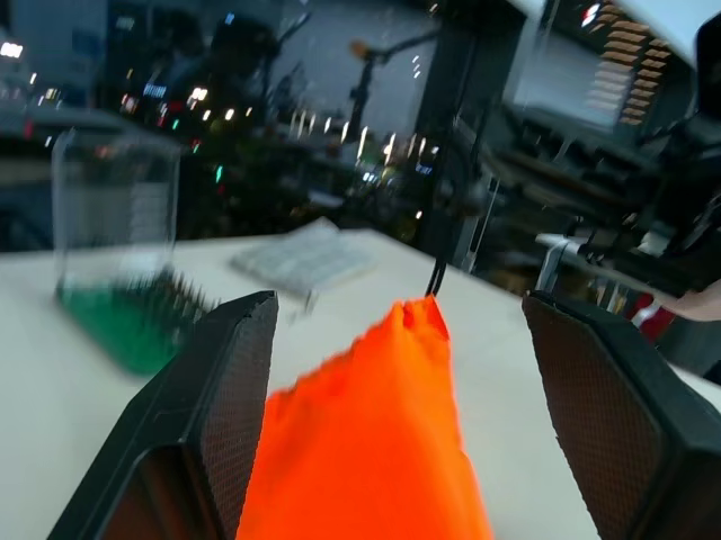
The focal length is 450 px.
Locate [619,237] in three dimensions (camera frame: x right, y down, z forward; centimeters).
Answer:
(9.3, -1.2, 15.8)

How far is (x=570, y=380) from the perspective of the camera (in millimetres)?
79

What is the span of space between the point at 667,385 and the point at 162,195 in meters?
0.46

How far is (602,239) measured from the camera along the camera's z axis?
0.523 ft

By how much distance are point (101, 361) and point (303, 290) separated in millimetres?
243

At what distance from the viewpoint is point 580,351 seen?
0.08m

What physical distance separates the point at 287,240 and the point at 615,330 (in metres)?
0.60

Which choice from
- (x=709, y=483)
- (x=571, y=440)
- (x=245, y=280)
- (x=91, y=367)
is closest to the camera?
(x=709, y=483)

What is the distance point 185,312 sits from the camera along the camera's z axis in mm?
411

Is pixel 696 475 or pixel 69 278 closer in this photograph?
pixel 696 475

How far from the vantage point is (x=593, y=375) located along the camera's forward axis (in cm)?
7.2

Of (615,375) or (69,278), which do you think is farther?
(69,278)

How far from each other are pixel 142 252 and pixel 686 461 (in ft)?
1.55

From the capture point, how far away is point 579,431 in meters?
0.08

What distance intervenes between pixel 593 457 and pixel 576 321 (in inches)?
0.88

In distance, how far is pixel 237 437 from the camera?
70mm

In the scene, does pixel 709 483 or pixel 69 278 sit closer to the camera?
pixel 709 483

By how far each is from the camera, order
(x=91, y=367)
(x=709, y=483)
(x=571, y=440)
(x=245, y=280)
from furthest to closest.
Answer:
1. (x=245, y=280)
2. (x=91, y=367)
3. (x=571, y=440)
4. (x=709, y=483)

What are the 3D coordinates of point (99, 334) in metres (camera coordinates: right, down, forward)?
(-0.222, 0.054, 0.379)

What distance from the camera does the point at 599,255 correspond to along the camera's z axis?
16.4cm

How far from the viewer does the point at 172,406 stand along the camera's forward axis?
0.202 feet

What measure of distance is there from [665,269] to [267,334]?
14.4 centimetres

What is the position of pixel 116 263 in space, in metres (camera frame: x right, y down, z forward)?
(-0.237, -0.008, 0.433)
